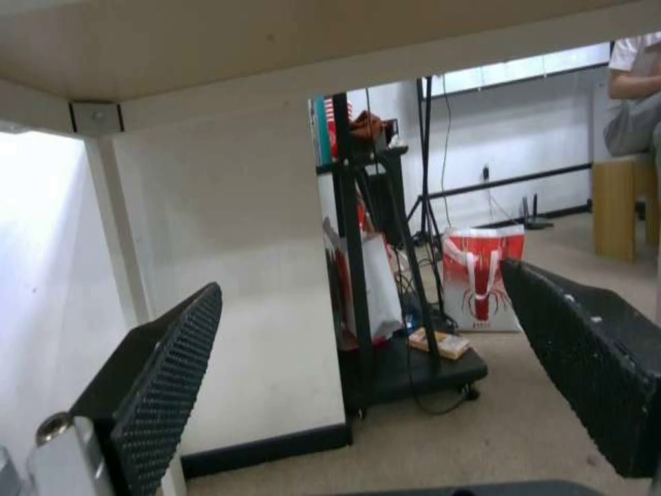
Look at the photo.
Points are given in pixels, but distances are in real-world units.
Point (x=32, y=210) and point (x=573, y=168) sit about 340.0cm from each other.
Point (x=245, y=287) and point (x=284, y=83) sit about 37.6cm from each other.
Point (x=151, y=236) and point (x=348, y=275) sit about 57.2cm from each other.
